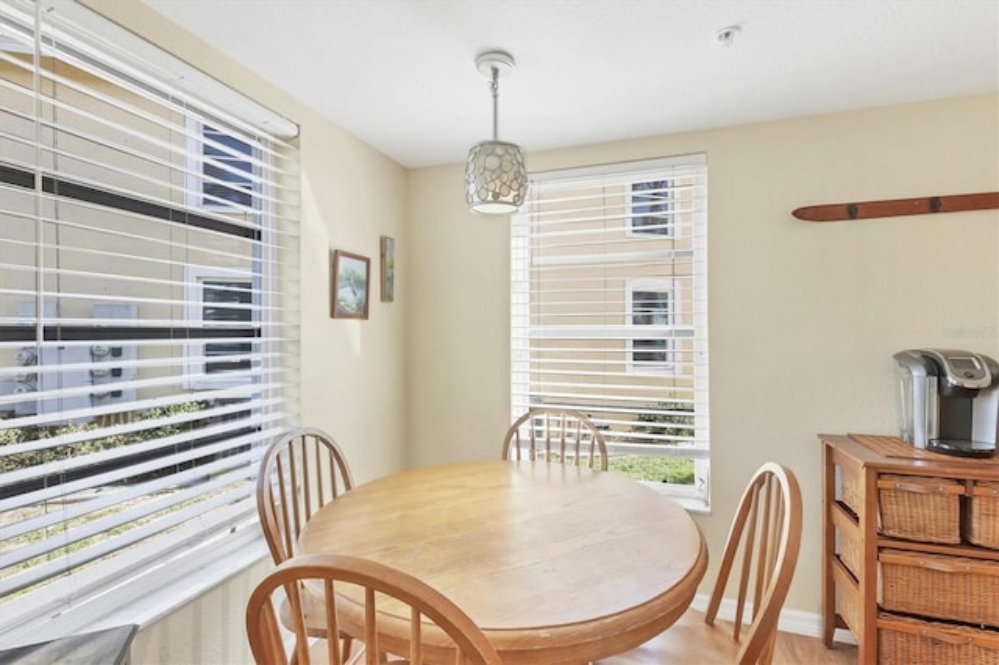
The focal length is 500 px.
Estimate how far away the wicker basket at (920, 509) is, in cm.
178.2
